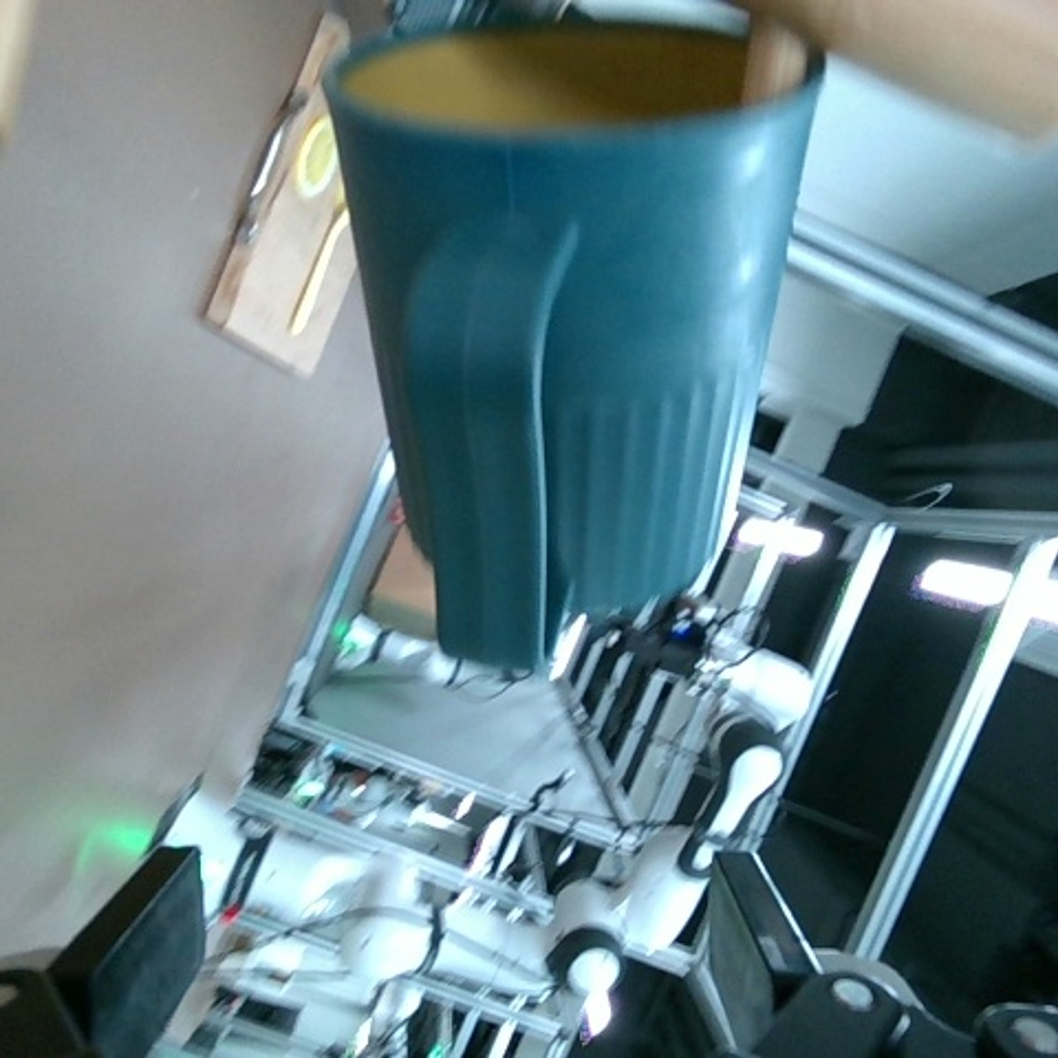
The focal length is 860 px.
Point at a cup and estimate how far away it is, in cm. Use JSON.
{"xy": [569, 199], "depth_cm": 14.4}
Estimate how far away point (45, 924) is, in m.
0.847
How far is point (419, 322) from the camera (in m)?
0.152
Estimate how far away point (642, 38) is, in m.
0.182
